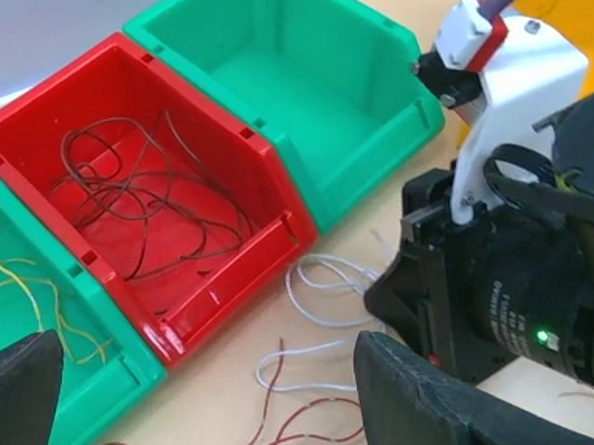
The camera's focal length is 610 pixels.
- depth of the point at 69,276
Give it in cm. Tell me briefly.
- 29.2 centimetres.
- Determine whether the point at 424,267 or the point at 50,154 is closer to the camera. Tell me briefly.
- Closer: the point at 424,267
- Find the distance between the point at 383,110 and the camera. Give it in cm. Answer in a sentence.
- That's 43.3 centimetres.
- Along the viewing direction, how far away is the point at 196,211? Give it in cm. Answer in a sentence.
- It's roughly 40.4 centimetres from the lens.
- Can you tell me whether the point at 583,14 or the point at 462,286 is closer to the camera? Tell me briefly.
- The point at 462,286, it seems.
